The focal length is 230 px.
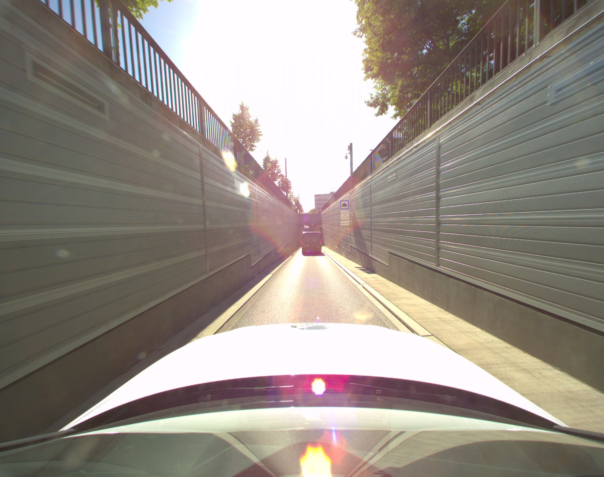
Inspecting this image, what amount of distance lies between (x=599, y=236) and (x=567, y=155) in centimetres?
86

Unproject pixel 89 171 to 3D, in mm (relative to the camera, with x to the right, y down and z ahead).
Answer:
(-2156, -650, 2251)

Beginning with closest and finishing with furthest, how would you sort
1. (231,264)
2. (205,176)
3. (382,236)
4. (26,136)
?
1. (26,136)
2. (205,176)
3. (231,264)
4. (382,236)

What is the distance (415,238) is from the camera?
5.66 meters

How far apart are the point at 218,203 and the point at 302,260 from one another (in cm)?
1056

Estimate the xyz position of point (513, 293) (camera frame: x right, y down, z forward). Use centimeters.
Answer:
(273, 73, 297)

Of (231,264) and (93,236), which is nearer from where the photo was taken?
(93,236)

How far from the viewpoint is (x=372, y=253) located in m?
9.66

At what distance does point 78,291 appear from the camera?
2107mm

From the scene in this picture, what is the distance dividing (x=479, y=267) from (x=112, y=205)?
5063 millimetres

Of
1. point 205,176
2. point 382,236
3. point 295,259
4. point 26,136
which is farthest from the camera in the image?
point 295,259

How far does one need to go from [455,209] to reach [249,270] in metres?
6.40

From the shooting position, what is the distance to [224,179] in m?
5.95

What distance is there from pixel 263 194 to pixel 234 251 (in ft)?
16.9

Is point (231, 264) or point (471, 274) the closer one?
point (471, 274)

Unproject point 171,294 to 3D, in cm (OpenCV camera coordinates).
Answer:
(-212, 89, 357)

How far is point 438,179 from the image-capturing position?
4568mm

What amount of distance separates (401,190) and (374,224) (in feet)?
9.66

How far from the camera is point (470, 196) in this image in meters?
3.72

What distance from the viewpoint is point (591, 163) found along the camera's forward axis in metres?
2.13

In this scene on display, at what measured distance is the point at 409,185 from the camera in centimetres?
592

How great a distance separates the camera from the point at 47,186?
6.20ft

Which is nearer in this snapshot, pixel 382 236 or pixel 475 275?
pixel 475 275
